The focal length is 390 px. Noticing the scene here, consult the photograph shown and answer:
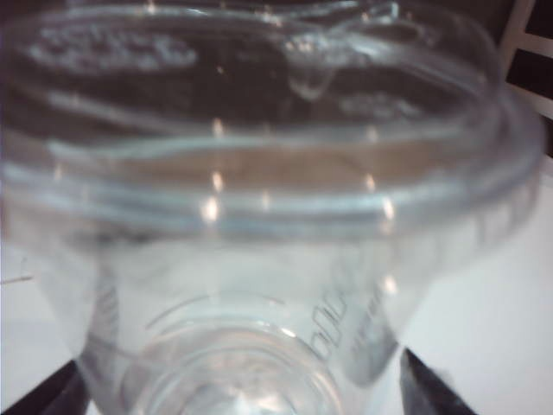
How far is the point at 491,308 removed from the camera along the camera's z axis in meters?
0.23

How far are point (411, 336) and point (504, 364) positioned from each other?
0.151ft

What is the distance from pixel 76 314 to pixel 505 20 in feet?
1.55

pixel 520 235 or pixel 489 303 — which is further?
pixel 520 235

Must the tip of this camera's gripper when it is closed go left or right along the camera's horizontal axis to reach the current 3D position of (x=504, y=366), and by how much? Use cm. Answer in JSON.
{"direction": "right", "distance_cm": 12.0}

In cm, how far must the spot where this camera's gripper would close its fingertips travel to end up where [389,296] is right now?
15.2

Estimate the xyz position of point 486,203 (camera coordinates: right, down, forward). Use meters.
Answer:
(0.168, -0.004, 0.328)

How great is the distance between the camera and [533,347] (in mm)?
210

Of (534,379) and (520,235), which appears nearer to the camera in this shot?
(534,379)

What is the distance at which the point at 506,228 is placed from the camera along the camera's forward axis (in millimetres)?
306

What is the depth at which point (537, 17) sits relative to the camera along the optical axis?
0.39 metres

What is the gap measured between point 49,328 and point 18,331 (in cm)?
1.3

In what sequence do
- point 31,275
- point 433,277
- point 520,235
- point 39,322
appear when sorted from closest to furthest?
point 39,322 < point 31,275 < point 433,277 < point 520,235

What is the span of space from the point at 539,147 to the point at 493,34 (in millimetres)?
130

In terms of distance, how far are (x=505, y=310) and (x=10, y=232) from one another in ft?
0.98

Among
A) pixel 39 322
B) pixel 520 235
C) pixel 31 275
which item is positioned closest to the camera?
pixel 39 322

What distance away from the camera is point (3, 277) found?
8.30 inches

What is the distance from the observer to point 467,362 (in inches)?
7.77

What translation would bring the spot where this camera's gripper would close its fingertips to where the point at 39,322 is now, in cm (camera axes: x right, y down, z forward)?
(-10.9, 1.7, 9.6)

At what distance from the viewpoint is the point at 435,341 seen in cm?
20.6

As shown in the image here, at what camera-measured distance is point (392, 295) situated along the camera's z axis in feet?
0.75

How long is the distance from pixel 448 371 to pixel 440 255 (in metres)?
0.09

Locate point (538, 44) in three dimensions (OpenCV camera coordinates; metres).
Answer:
(0.252, -0.162, 0.388)

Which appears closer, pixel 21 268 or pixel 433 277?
pixel 21 268

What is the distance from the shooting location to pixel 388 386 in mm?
182

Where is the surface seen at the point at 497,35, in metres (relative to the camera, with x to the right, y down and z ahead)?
(0.228, -0.184, 0.420)
